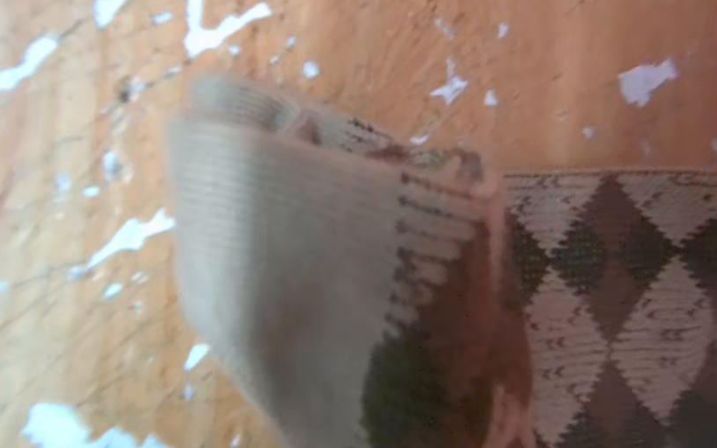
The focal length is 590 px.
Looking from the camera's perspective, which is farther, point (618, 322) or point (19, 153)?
point (618, 322)

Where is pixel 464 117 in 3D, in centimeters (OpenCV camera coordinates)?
(2.3, -2.2, 12.4)

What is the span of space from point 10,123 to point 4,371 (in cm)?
3.7

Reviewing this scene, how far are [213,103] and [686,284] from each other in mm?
113

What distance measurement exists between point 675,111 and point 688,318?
50 millimetres

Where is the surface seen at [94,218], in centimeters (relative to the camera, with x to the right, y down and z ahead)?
(-4.3, -0.1, 10.0)

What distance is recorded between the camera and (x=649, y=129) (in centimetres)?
14.5

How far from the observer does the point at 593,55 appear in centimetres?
13.6

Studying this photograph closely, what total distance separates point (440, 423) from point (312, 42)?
0.233ft

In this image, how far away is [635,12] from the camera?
140mm

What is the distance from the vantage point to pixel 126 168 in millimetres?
102

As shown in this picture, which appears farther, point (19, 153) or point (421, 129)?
point (421, 129)

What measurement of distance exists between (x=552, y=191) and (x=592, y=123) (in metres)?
0.022

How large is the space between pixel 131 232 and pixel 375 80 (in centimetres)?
5.2

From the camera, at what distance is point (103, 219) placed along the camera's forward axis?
0.332ft

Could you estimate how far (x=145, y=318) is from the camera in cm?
10.5

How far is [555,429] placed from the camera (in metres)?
0.134

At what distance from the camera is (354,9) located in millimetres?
114

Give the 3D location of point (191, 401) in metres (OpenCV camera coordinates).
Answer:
(-0.029, 0.029, 0.109)

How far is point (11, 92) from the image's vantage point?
95 millimetres
